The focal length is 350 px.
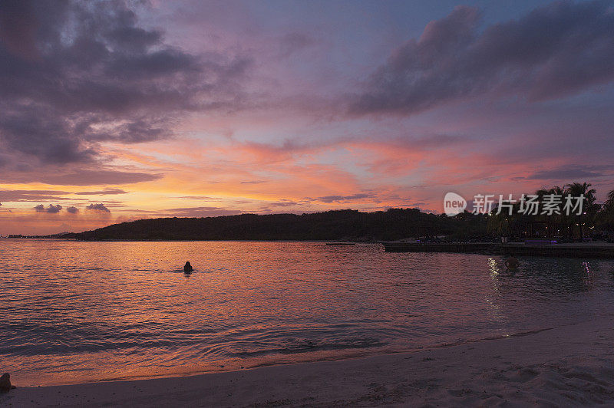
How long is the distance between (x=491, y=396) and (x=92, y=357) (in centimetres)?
1117

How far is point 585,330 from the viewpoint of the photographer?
11984 millimetres

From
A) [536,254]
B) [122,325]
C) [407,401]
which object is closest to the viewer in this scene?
[407,401]

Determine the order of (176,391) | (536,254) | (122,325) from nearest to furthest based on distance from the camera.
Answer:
(176,391)
(122,325)
(536,254)

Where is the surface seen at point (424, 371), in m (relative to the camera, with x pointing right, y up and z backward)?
(2.71, -3.86, -8.00)

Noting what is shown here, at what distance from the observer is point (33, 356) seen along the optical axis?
1105 cm

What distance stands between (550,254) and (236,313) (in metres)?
61.2

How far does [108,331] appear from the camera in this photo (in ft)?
46.9

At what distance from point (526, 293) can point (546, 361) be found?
18033 mm

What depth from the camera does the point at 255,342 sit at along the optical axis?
40.7ft

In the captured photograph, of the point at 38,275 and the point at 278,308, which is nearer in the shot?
the point at 278,308

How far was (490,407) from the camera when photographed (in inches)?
216

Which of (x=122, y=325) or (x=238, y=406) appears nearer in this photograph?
(x=238, y=406)

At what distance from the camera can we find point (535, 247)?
62.8 metres

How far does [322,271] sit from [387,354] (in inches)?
1277

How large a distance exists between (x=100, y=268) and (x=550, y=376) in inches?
2079

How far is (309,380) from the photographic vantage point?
7.74m

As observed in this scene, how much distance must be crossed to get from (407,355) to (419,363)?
1.05 meters

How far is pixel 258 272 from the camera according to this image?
41156mm

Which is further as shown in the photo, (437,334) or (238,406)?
(437,334)

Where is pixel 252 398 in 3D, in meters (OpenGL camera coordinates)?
(-1.06, -3.76, -6.71)

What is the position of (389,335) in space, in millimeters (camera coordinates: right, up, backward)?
(3094, -4936, -13031)

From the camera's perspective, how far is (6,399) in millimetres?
6848
